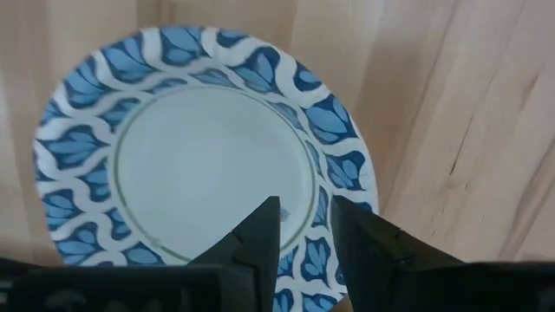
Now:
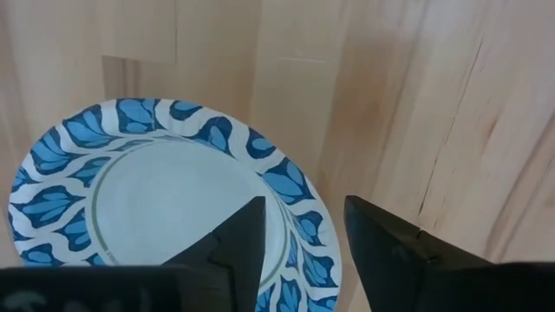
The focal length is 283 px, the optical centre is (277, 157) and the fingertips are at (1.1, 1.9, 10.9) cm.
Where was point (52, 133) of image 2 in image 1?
[88, 62]
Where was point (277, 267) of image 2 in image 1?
[302, 227]
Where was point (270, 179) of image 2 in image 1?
[315, 114]
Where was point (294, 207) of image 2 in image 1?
[336, 147]
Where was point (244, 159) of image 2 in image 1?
[290, 93]
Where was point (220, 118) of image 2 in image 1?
[267, 48]
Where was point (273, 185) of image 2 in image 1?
[318, 121]
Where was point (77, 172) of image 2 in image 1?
[106, 112]
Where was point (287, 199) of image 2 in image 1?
[330, 137]
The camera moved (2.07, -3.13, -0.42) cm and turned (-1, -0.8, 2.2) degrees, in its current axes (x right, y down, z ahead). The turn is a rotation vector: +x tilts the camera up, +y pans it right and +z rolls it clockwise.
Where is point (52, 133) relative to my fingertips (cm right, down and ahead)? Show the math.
Same point in image 1: (88, 62)
Lens distortion: small
Corrected for the turn = (88, 62) rotated by (1, 0.8, -2.2) degrees = (89, 65)
Shift in y = 65 − 133 = -68 px
Pixels from centre = 65 − 157 = -92 px
Depth = (focal length × move down − pixels from centre × move ahead) / shift = (283 × (-3.13) − (-92) × (-0.42)) / (-68) = (-885.79 − 38.64) / (-68) = -924.43 / (-68) = 13.6 cm
Right of the camera ≈ -11.0 cm
Down from the camera ≈ -1.2 cm
Offset = (right, down, depth) − fingertips = (-11.0, -1.2, 13.6) − (1.1, 1.9, 10.9) = (-12.1, -3.1, 2.7) cm
Between the fingers? no
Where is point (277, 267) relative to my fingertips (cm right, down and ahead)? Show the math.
Same point in image 1: (302, 227)
Lens distortion: small
Corrected for the turn = (302, 227) rotated by (1, 0.8, -2.2) degrees = (308, 221)
Shift in y = 221 − 267 = -46 px
Pixels from centre = 221 − 157 = 64 px
Depth = (focal length × move down − pixels from centre × move ahead) / shift = (283 × (-3.13) − 64 × (-0.42)) / (-46) = (-885.79 − (-26.88)) / (-46) = -858.91 / (-46) = 18.7 cm
Right of the camera = (x − centre x) × depth / focal length = (277 − 277) × 18.7 / 283 = 0.0 cm
Down from the camera = (y − centre y) × depth / focal length = (267 − 157) × 18.7 / 283 = 7.3 cm
Offset = (right, down, depth) − fingertips = (0.0, 7.3, 18.7) − (1.1, 1.9, 10.9) = (-1.1, 5.4, 7.8) cm
Between the fingers? no
